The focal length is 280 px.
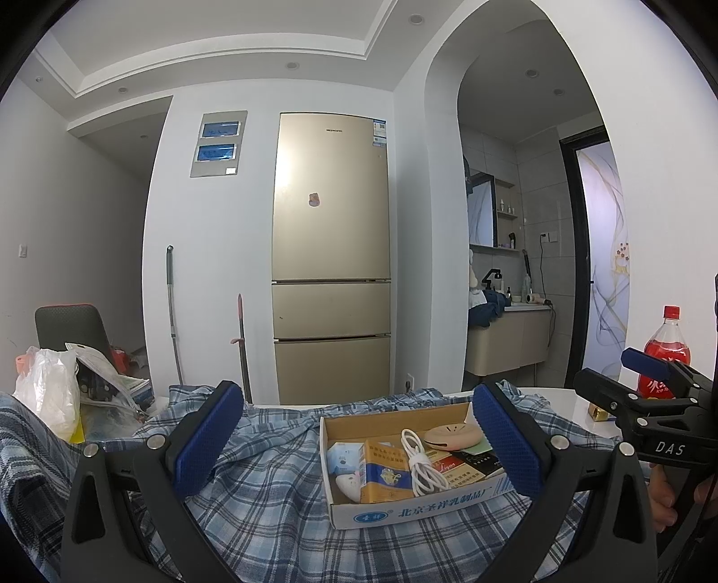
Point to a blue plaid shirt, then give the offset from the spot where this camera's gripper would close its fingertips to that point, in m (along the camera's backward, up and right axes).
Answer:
(269,485), offset (-0.121, -0.172, -0.101)

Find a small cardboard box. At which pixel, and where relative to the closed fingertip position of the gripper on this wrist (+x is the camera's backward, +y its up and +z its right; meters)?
(418, 509), offset (-0.073, -0.162, 0.056)

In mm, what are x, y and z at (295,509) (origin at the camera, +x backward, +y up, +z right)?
(-213, -206, -64)

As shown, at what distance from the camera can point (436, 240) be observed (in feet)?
4.503

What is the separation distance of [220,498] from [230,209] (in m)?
1.625

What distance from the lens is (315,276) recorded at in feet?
3.799

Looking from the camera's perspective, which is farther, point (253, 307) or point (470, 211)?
point (470, 211)

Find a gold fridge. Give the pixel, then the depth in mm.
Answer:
(332, 251), 1167 mm

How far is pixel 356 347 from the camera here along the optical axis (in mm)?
1223

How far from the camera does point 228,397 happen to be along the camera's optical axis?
93 millimetres

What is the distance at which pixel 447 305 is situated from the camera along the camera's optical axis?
4.645 ft

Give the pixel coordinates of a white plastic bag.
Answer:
[45,395]

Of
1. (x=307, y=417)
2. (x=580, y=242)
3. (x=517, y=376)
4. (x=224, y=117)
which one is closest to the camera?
(x=307, y=417)

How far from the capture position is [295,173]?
1.095 m

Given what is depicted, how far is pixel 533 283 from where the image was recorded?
6.516 feet

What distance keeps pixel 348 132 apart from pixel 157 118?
1.880 m

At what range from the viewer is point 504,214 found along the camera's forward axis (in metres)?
1.967

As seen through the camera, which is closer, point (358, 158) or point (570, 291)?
point (358, 158)

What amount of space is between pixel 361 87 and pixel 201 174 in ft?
4.335

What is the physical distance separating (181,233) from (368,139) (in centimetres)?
122.7

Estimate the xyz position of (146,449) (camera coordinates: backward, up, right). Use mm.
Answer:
(-55, -44, -63)
